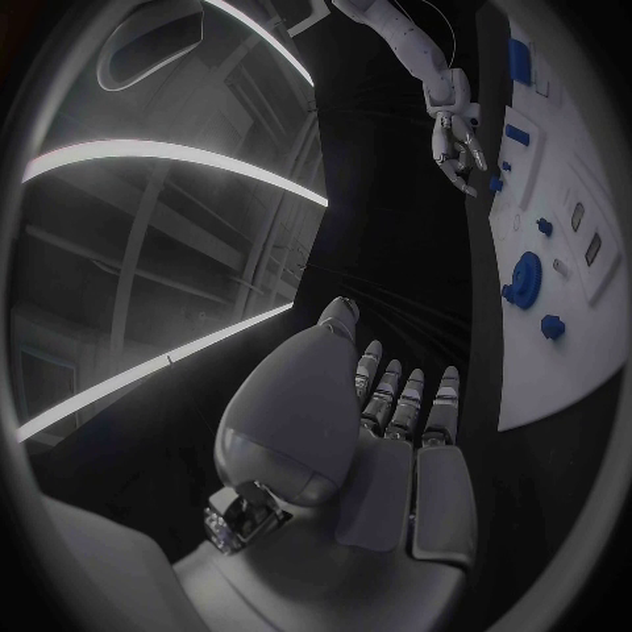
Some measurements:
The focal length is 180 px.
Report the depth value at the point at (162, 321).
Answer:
1.97 meters
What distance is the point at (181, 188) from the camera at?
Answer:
1.66 meters
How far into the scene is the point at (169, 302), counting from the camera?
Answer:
1.99 meters
